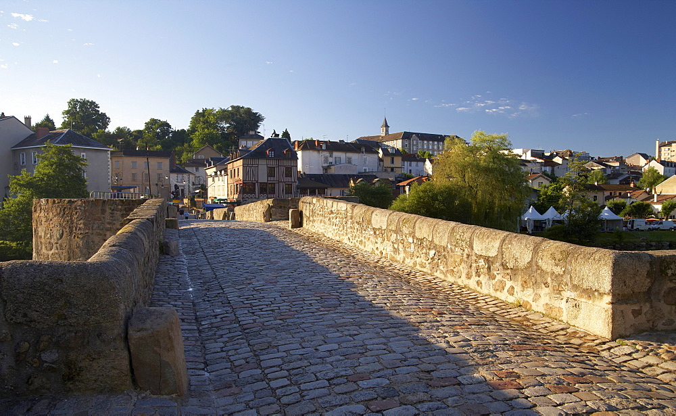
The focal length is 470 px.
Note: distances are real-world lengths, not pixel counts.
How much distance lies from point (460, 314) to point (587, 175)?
167ft

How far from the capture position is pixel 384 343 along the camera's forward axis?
4.63 m

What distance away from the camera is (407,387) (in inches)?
143

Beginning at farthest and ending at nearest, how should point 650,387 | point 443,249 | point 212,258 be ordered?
point 212,258, point 443,249, point 650,387

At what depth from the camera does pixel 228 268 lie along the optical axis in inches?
353

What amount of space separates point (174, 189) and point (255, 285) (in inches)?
2795

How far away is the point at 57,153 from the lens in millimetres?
42250

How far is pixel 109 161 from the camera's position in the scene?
54.3 m

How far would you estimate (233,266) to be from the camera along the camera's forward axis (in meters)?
9.23

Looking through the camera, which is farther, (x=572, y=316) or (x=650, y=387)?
(x=572, y=316)

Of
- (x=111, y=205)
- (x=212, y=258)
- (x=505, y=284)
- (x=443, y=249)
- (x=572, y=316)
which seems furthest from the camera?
(x=111, y=205)

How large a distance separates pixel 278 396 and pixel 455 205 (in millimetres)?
35341

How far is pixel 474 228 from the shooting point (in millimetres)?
7383

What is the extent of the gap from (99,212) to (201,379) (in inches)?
407

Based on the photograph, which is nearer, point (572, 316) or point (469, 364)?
point (469, 364)

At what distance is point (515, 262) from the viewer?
629 cm

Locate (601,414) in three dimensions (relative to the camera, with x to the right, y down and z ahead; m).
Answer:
(1.81, 1.42, 3.24)

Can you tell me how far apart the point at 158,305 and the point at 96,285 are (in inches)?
122

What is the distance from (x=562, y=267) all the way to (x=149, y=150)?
262ft

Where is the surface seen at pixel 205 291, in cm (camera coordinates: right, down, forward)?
(-204, 128, 726)

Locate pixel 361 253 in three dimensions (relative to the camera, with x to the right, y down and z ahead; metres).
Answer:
(0.54, 1.07, 11.01)

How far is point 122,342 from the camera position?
3.28 metres

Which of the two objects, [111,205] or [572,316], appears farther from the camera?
[111,205]
